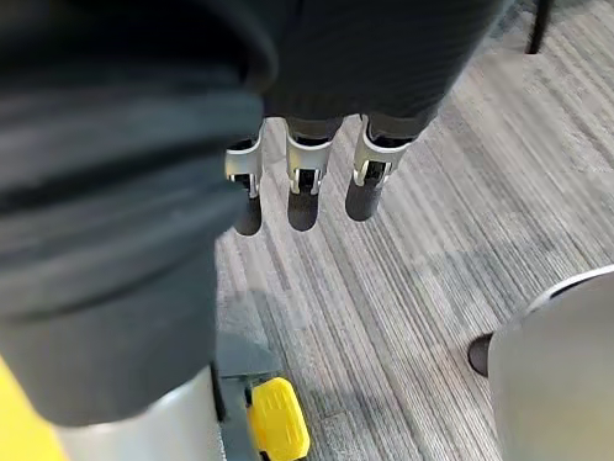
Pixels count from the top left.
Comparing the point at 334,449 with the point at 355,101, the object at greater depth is the point at 334,449.
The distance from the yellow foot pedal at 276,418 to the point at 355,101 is 56.7 centimetres.
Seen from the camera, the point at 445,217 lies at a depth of 60.4 centimetres.
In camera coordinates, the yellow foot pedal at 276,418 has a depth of 55.1 centimetres.
